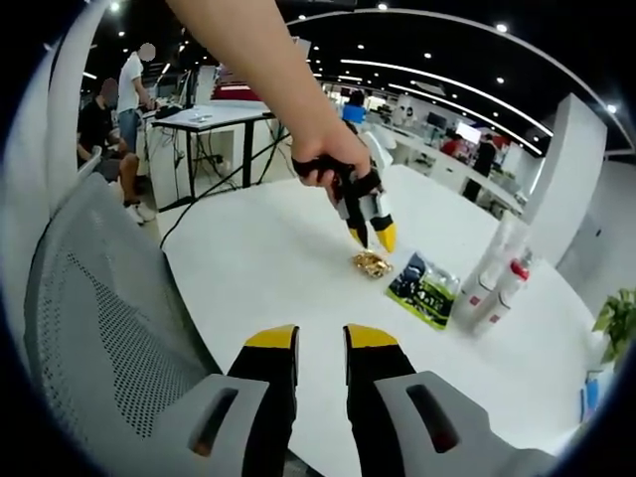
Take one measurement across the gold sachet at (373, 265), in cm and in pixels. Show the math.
True size ≈ 5.9 cm
Edge pixels: (358, 253), (384, 275)
Apparent size = √((384 - 358)² + (275 - 253)²) = 34 px
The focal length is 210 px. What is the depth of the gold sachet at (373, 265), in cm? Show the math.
Depth = focal length · true size / apparent size = 210 · 5.9 / 34 = 36.4 cm
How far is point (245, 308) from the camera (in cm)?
24.7
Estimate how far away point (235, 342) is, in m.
0.206
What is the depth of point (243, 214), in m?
0.408
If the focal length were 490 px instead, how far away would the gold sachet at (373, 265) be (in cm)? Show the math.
Depth = focal length · true size / apparent size = 490 · 5.9 / 34 = 85.0 cm
